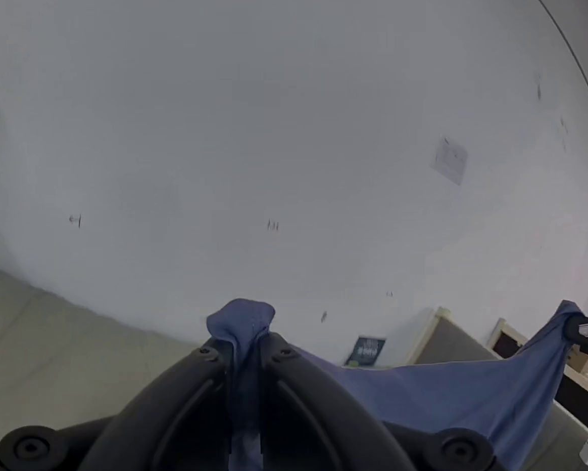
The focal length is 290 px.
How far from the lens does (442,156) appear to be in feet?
3.630

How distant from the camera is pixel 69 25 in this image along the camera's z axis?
56.0 centimetres

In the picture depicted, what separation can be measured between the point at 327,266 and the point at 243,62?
30.18 inches

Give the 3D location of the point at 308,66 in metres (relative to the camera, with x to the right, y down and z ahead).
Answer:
(0.064, -0.558, 0.847)

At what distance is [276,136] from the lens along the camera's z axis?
883mm

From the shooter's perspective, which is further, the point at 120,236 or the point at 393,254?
the point at 393,254

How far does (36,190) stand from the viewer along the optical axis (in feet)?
2.247

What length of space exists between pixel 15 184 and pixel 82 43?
54.2cm

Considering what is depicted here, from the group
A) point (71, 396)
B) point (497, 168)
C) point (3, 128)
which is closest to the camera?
point (71, 396)

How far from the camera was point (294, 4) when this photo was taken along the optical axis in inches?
30.24

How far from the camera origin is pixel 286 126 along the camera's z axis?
0.883 m

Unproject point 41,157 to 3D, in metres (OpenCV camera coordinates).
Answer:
(-0.821, -0.244, 0.663)

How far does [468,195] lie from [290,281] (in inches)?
36.61

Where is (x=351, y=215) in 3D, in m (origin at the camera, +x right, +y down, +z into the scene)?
(0.213, -0.070, 1.045)

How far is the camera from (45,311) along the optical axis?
0.637 metres

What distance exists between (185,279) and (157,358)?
286 mm

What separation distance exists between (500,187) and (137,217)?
1689mm

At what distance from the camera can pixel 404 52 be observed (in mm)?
930

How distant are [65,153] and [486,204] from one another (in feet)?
5.966

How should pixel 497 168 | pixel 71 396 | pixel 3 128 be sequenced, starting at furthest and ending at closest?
pixel 497 168 → pixel 3 128 → pixel 71 396

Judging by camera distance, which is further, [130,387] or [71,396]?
[130,387]

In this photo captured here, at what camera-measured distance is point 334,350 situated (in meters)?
1.206
